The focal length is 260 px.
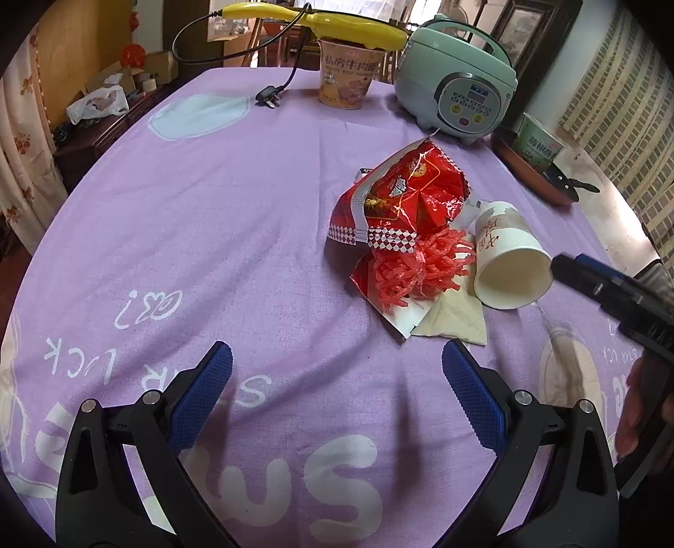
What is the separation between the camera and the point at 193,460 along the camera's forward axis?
3.90 inches

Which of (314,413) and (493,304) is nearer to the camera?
(314,413)

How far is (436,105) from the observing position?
1.069 ft

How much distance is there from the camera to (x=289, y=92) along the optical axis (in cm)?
38.0

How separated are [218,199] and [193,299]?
98 mm

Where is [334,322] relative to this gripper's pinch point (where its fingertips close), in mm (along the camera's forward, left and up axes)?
(33, 2, 2)

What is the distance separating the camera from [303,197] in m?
0.23

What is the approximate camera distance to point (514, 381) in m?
0.16

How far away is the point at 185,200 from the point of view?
199mm

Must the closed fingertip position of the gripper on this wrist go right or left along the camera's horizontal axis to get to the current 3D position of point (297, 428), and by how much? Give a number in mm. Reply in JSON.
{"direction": "left", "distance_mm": 22}

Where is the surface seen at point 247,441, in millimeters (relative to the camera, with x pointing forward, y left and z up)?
(114, 50, -94)

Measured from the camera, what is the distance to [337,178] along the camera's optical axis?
250mm

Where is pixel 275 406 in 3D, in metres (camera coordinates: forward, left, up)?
(0.129, 0.035, -0.076)

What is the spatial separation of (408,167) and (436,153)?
2.7 centimetres

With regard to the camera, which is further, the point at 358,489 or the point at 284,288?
the point at 284,288

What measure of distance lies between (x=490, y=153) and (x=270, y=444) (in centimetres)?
55.2

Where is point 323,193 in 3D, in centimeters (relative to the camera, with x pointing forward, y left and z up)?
(23.4, 1.3, 7.1)

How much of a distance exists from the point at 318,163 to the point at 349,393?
0.22m

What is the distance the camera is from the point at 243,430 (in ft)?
0.39

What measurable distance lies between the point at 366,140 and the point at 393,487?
363 millimetres

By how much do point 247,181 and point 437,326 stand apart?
207 millimetres

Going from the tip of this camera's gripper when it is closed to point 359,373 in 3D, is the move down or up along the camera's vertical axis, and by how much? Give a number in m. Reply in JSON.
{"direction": "down", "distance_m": 0.029}

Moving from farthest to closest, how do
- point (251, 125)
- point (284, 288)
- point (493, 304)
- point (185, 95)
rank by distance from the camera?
1. point (185, 95)
2. point (251, 125)
3. point (493, 304)
4. point (284, 288)

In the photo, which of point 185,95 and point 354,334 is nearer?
point 354,334

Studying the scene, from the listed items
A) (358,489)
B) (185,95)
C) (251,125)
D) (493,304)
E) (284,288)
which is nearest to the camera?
(358,489)

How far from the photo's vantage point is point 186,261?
16.7 cm

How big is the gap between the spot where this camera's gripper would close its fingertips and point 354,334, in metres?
0.03
